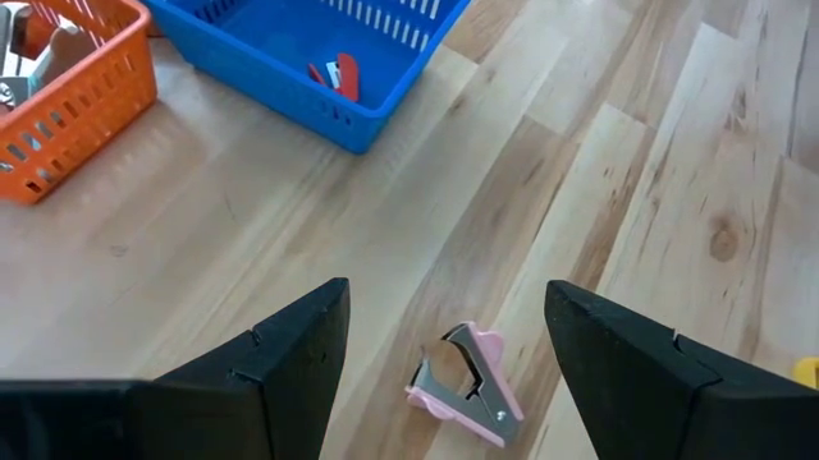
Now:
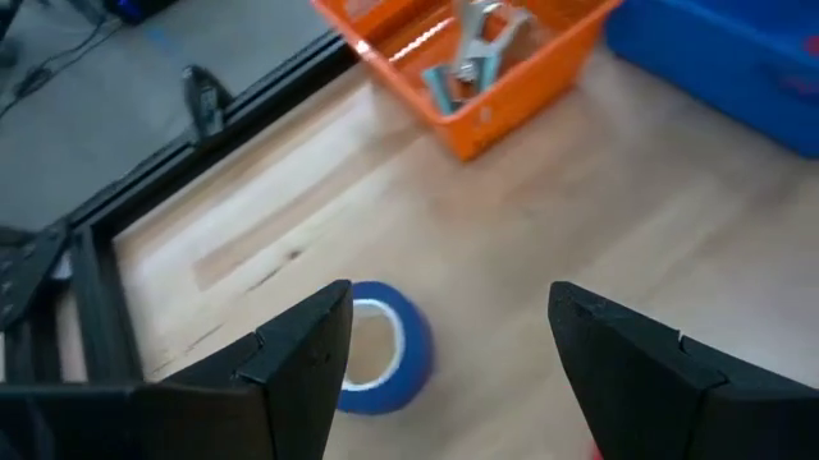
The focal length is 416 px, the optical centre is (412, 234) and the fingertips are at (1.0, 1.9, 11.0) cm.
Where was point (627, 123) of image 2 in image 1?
[216, 138]
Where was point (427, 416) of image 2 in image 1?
out of view
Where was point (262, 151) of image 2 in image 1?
out of view
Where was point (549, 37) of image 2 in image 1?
[93, 50]
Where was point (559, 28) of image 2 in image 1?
[104, 40]
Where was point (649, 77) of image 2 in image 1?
[231, 90]
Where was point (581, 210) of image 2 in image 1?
[176, 236]
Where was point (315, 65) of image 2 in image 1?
out of view
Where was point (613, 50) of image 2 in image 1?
[191, 63]
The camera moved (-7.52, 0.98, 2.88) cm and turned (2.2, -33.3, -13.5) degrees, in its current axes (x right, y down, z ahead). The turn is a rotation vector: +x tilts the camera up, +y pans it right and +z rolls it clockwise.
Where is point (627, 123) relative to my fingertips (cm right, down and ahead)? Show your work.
In image 1: (216, 138)
Lens distortion: small
Without the rotation = (216, 138) rotated by (-2.2, 33.3, 13.5) degrees = (493, 149)
Disparity in x = 493 - 627 = -134 px
Pixels from centre = 493 - 412 = 81 px
Depth = (focal length * move right - pixels from centre * move ahead) / disparity = (416 * (-7.52) - 81 * 2.88) / (-134) = (-3128.32 - 233.28) / (-134) = -3361.6 / (-134) = 25.1 cm
Right of the camera ~ 13.1 cm
Down from the camera ~ -6.8 cm
From the fingertips = (right, down, depth) - fingertips = (13.1, -6.8, 25.1) - (1.0, 1.9, 11.0) = (12.1, -8.7, 14.1) cm
Between the fingers? no
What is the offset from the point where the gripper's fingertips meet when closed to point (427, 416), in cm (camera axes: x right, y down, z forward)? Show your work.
In image 1: out of view, so can't triangulate
Depth by eye ~ 20.1 cm
Right of the camera = (x - centre x) * depth / focal length = (427 - 412) * 20.1 / 416 = 0.7 cm
Down from the camera = (y - centre y) * depth / focal length = (416 - 234) * 20.1 / 416 = 8.8 cm
From the fingertips = (right, down, depth) - fingertips = (0.7, 8.8, 20.1) - (1.0, 1.9, 11.0) = (-0.3, 6.9, 9.1) cm
Between the fingers? no
